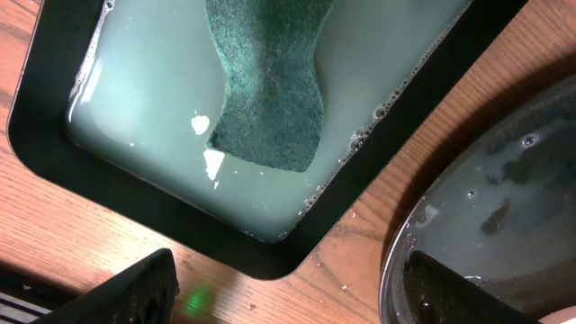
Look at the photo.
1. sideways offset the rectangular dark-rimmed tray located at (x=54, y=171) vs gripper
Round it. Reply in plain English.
The side offset from the fingertips to the rectangular dark-rimmed tray located at (x=54, y=171) works out to 15 cm to the left.
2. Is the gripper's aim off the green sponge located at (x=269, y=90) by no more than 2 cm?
no
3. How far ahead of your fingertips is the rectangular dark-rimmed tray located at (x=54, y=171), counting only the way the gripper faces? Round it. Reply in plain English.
Along the gripper's pointing direction, the rectangular dark-rimmed tray located at (x=54, y=171) lies ahead of the fingertips by 9 cm.
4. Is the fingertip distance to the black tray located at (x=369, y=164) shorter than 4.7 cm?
no
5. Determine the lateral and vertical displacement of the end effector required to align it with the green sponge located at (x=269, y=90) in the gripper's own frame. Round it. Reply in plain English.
To line the gripper up with the green sponge located at (x=269, y=90) in its own frame, it should move 1 cm to the left and 4 cm up.
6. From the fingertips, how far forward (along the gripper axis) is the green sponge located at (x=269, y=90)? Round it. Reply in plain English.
The approach-axis offset between the TCP and the green sponge located at (x=269, y=90) is 9 cm.
